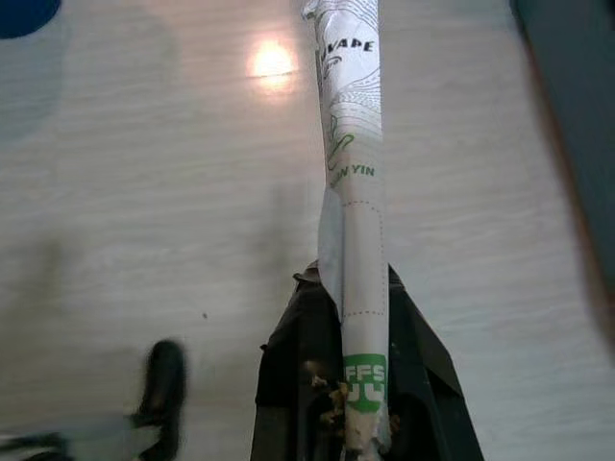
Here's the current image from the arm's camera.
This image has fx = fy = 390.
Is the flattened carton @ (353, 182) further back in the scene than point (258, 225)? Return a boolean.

false

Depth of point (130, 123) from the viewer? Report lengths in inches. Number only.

31.4

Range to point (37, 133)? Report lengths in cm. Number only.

81.4

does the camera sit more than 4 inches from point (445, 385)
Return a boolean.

false

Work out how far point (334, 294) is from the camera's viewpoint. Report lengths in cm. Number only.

6.9

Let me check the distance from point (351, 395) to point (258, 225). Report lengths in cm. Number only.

62.9

